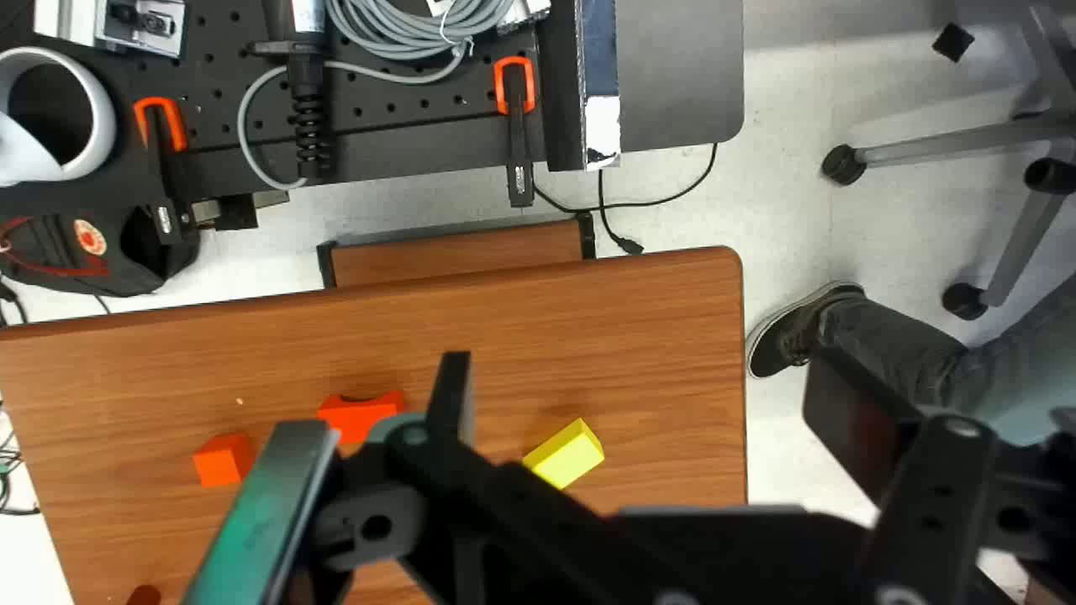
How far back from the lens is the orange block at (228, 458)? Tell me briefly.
I'd estimate 475 mm.
